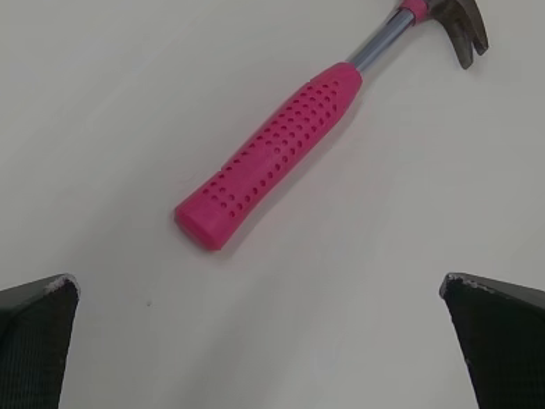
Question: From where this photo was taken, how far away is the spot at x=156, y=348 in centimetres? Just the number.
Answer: 20.0

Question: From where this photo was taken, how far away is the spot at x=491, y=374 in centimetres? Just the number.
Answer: 8.9

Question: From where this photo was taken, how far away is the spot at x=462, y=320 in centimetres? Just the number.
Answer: 10.0

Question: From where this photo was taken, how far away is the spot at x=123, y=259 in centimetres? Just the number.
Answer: 20.7

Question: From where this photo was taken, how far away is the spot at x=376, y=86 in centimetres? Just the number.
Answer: 25.2

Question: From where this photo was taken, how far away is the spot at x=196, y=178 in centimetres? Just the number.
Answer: 22.3

